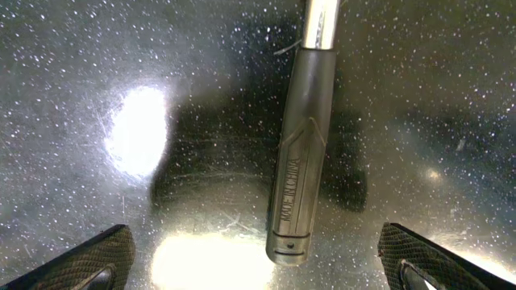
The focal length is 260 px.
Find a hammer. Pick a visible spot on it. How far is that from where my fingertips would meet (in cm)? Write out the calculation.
Where the fingertips would meet: at (257, 228), depth: about 9.9 cm
Hammer: at (302, 161), depth: about 9.2 cm
Ahead = object depth - fingertip depth = 9.2 - 9.9 = -0.7 cm
Right of the fingertips: about 1.6 cm
Down from the fingertips: about -2.6 cm
Total distance = sqrt(ahead^2 + right^2 + down^2) = sqrt((-0.7)^2 + 1.6^2 + (-2.6)^2) = 3.1 cm
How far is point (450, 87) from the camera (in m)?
0.094
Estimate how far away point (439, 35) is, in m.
0.089
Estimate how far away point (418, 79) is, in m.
0.093
